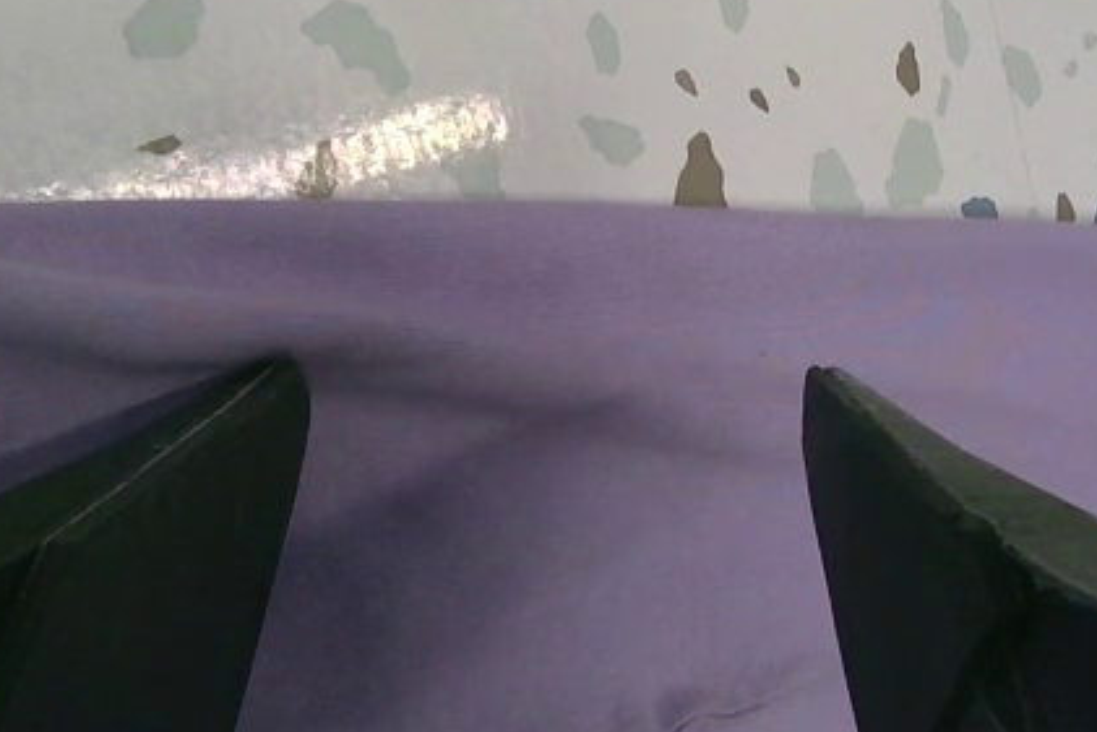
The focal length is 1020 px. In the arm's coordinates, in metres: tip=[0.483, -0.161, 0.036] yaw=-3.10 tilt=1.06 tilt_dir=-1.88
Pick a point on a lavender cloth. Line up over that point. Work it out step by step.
Lavender cloth: pixel (551, 621)
Spot straight below the gripper: (491, 382)
Offset right in the picture ≈ 0.013 m
Offset up in the picture ≈ -0.040 m
Picture right, in the arm's axes = (cos(yaw), sin(yaw)) = (cos(-3.10), sin(-3.10)) = (-0.999, -0.042)
Picture up, in the arm's axes = (-sin(yaw), cos(yaw)) = (0.042, -0.999)
Move = offset right × picture right + offset up × picture up = 0.013 × (-0.999, -0.042) + (-0.040) × (0.042, -0.999) = (-0.015, 0.039) m
Target = tip + move = (0.483, -0.161) + (-0.015, 0.039) = (0.468, -0.122) m
Length of the move = √((-0.015)² + 0.039²) = 0.042 m
Already lined up (within 0.02 m)? 0.042 ≥ 0.02, so no
